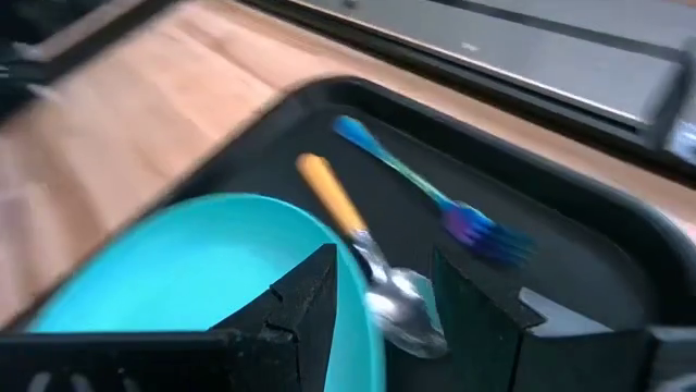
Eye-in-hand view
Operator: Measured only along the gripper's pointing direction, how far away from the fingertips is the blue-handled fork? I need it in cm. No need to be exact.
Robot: About 11 centimeters.
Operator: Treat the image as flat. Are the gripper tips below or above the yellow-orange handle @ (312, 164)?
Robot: Below.
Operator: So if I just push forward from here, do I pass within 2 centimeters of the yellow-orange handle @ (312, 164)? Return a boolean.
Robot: False
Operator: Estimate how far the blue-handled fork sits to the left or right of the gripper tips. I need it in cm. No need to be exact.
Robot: 8 centimeters to the right.
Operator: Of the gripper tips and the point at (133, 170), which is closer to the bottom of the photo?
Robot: The gripper tips.
